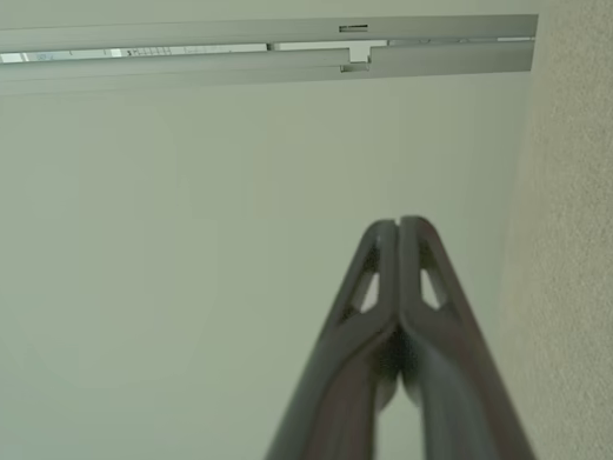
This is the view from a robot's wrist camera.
* **distance from camera to the surface at (593,201):** 28.1 cm
* **greater camera distance (the surface at (587,70), the surface at (525,359)):** the surface at (525,359)
* **the surface at (553,245) vs the surface at (602,254) depth delta:** 7.1 cm
* **camera depth of the surface at (117,65):** 63.2 cm
* **measured depth of the surface at (578,307):** 30.8 cm
